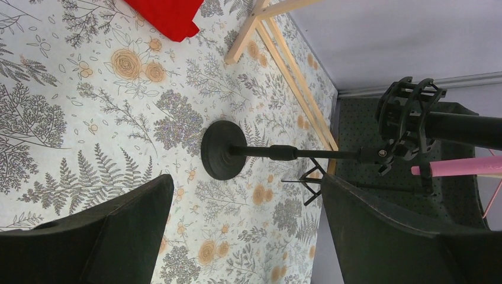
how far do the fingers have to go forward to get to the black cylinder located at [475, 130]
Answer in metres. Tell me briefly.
Approximately 0.092 metres.
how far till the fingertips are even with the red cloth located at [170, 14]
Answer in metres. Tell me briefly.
0.280 metres.
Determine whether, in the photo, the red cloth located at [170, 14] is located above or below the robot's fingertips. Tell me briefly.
The red cloth located at [170, 14] appears above the robot's fingertips in the photo.
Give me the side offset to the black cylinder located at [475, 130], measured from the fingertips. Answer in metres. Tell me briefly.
Just about 0.225 metres to the right.
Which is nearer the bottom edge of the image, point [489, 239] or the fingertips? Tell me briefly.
Point [489, 239] is nearer the bottom of the image than the fingertips.
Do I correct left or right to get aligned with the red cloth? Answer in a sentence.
For the red cloth, it's left.
